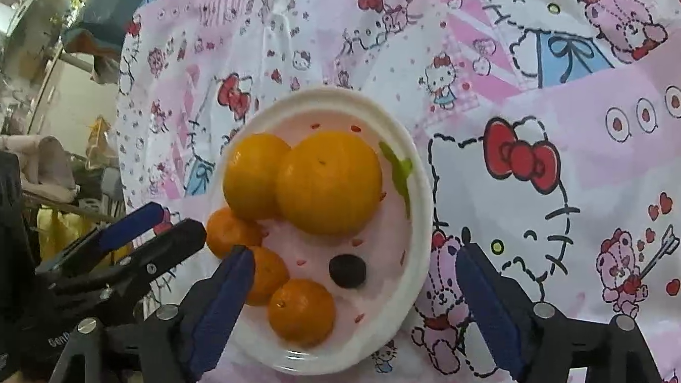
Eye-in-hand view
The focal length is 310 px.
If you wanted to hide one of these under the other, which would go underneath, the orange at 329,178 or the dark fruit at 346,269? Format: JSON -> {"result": "the dark fruit"}
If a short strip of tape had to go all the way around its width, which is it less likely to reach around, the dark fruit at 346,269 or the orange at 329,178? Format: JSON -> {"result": "the orange"}
